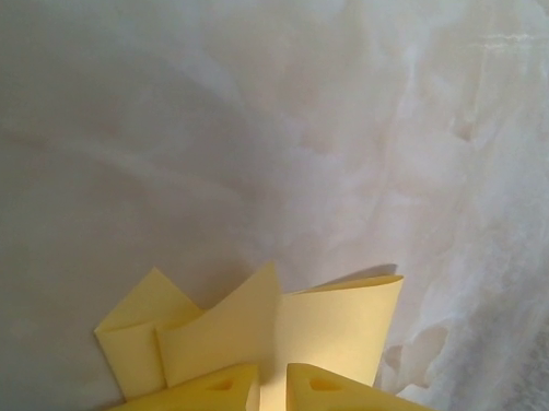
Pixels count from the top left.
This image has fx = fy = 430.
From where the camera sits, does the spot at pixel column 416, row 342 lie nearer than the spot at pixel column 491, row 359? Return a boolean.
True

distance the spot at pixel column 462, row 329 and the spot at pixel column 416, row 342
3.5 centimetres

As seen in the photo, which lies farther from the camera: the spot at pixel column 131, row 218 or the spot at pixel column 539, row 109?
The spot at pixel column 539, row 109

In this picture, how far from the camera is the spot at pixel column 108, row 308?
6.5 centimetres

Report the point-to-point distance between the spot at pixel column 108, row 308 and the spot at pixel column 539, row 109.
14.9 centimetres

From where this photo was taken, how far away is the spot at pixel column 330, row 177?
8.9 centimetres

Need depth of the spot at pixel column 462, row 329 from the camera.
16.4 centimetres

